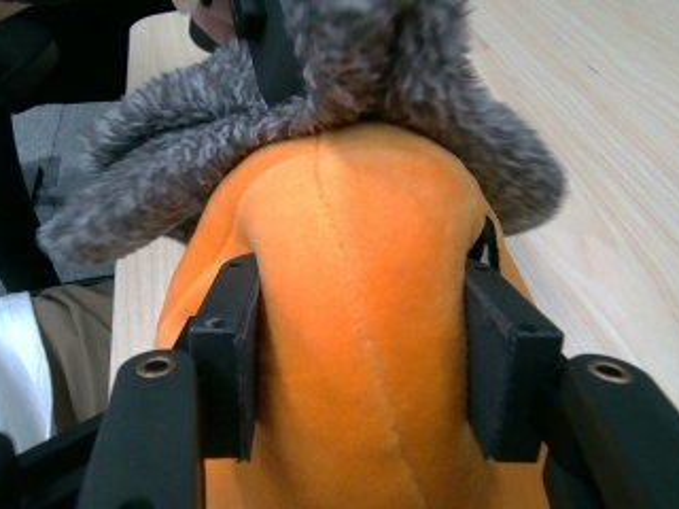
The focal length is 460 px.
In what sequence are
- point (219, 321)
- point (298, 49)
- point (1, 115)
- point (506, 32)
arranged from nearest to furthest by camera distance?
point (219, 321), point (298, 49), point (1, 115), point (506, 32)

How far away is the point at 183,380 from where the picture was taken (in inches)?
2.47

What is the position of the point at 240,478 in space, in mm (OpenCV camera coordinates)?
(-18, 42, 85)

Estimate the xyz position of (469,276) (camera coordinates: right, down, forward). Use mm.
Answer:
(25, 4, 93)

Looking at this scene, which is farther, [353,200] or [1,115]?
[1,115]

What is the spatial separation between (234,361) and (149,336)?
0.171 meters

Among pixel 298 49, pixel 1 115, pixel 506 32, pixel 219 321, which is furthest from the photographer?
pixel 506 32

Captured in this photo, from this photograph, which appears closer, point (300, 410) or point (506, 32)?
point (300, 410)

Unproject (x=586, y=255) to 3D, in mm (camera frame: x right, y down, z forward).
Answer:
(126, 1, 244)

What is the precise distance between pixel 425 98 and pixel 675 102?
0.307m

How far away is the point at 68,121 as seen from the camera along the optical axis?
144.6 centimetres

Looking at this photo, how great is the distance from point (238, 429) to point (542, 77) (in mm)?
356

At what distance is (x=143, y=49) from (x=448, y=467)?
430 millimetres

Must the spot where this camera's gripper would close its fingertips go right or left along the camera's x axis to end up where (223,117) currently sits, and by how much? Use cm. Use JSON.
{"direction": "left", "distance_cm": 3.0}

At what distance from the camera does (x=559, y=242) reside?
250 mm

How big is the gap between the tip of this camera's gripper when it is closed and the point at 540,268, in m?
0.162

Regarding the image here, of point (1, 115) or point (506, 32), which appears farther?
point (506, 32)

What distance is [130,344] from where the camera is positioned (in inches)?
8.56

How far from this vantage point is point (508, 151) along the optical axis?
0.118m

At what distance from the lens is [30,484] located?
5.8 centimetres

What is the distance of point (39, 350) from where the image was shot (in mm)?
288

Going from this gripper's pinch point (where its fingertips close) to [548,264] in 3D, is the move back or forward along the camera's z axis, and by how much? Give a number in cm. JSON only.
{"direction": "forward", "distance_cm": 12.9}

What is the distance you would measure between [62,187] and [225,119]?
4.515 feet

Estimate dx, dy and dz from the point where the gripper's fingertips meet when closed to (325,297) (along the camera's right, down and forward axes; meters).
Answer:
(-0.003, 0.001, -0.033)

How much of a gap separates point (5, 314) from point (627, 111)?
0.446m

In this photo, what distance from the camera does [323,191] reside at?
0.275ft

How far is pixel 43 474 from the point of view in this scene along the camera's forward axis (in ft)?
0.194
